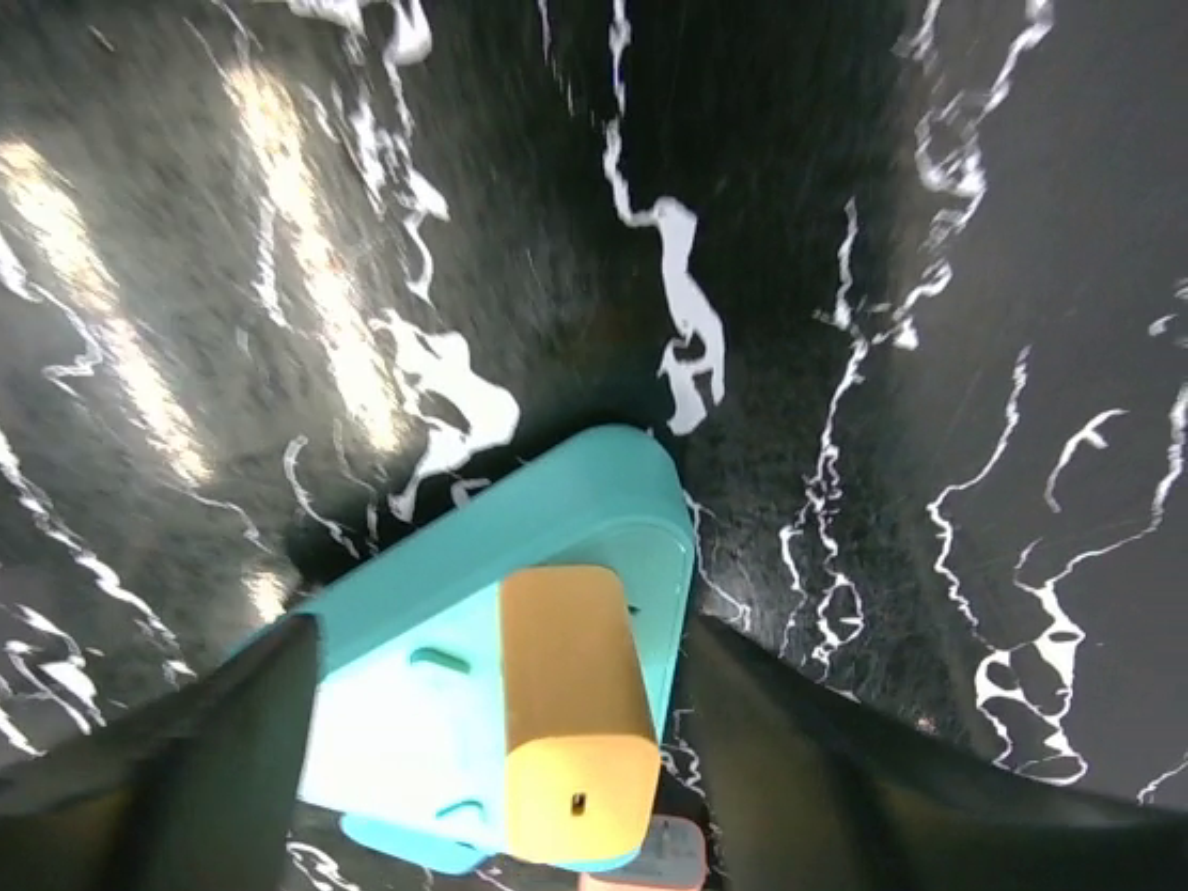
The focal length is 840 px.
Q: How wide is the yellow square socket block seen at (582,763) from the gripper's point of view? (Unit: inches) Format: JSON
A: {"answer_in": 1.0}
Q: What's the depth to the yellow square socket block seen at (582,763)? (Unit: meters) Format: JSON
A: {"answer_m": 0.142}
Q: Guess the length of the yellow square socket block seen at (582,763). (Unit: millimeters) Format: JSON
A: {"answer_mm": 55}
